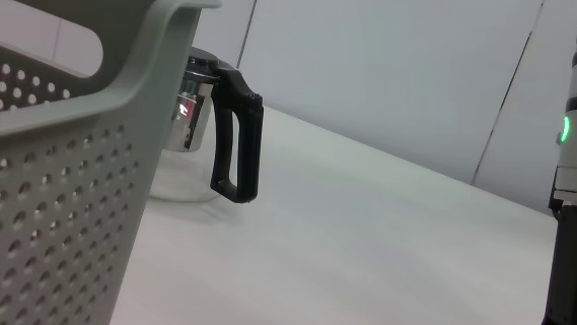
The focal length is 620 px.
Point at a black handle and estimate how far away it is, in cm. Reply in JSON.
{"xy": [233, 95], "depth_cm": 49.1}
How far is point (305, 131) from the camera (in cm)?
85.0
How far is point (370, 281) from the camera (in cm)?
49.1
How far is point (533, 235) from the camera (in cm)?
72.5
